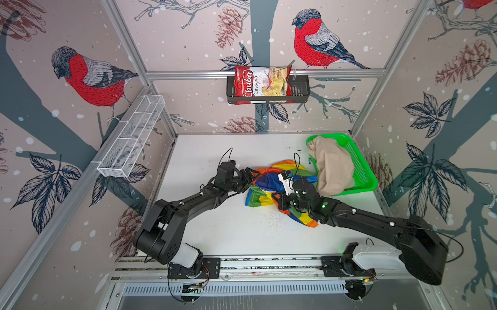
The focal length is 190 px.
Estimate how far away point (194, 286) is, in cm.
71.1
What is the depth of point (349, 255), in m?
0.643
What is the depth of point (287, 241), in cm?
83.9
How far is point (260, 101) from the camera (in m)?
0.928
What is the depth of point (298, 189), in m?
0.628
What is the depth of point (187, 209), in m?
0.493
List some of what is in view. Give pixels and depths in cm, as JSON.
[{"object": "white wire mesh shelf", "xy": [131, 133], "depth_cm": 81.0}, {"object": "black wire basket", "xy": [299, 85], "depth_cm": 98.0}, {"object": "green plastic tray", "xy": [364, 179], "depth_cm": 96.4}, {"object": "red cassava chips bag", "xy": [260, 87], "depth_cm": 91.1}]
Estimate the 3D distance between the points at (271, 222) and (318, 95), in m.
0.753
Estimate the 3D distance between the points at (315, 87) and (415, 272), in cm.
88.5
